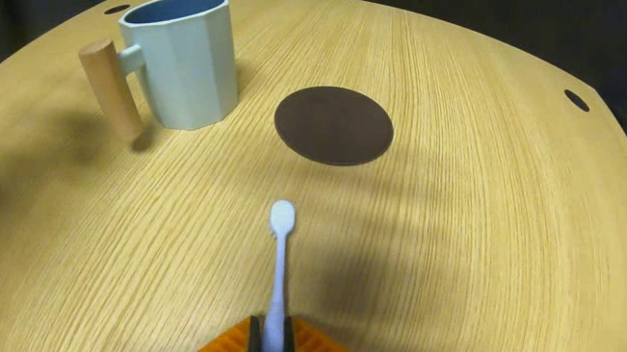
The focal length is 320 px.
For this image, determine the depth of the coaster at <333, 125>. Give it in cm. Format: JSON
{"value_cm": 23.6}
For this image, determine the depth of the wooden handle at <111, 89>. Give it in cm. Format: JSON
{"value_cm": 14.6}
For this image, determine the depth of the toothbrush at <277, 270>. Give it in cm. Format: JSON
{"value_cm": 15.3}
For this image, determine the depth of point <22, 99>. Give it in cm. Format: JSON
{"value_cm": 23.7}
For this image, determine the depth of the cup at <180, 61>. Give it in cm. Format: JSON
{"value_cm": 17.0}
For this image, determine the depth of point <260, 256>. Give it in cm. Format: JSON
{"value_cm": 16.3}
